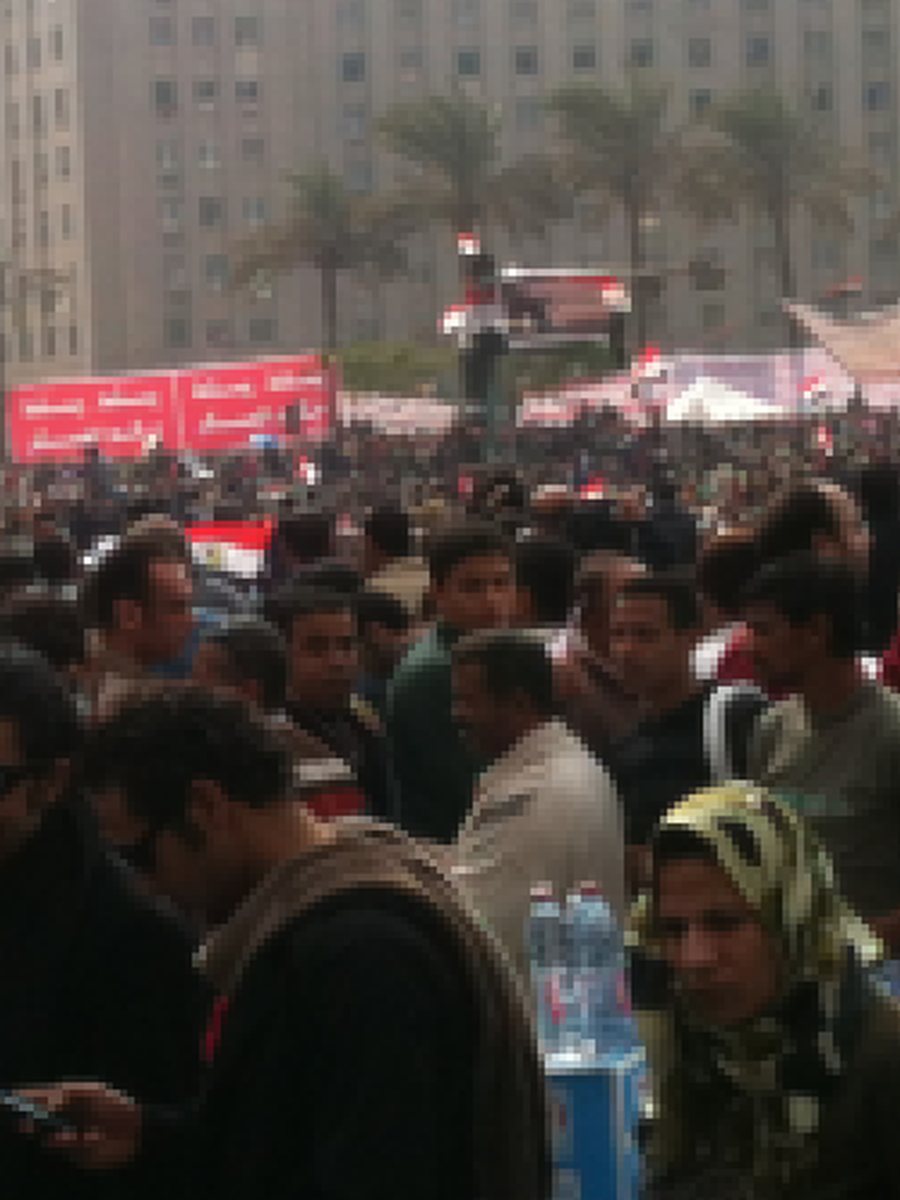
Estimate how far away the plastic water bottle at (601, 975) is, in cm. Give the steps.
Endpoints: (592, 893), (611, 1055)
Physical span ≈ 26.8 cm
Span in the image = √((611 − 592)² + (1055 − 893)²) = 163 px
Focal length ≈ 3180 px
Distance from the camera = focal length × physical span ÷ span in the image = 3180 × 26.8 ÷ 163 = 522.8 cm
